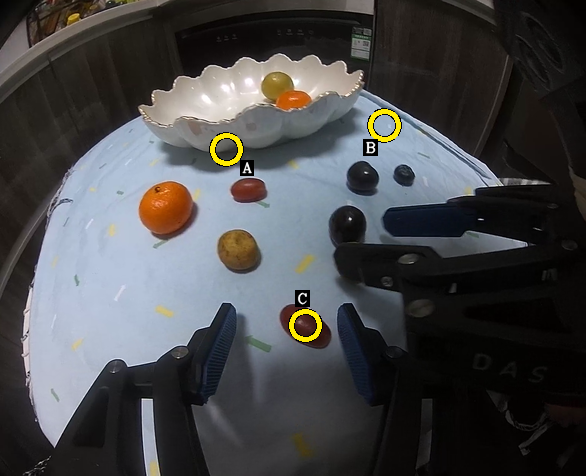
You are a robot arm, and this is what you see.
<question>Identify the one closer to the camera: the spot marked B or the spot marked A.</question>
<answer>spot marked A</answer>
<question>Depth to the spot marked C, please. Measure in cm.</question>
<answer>11.4</answer>
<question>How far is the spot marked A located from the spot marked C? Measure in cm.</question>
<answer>18.4</answer>
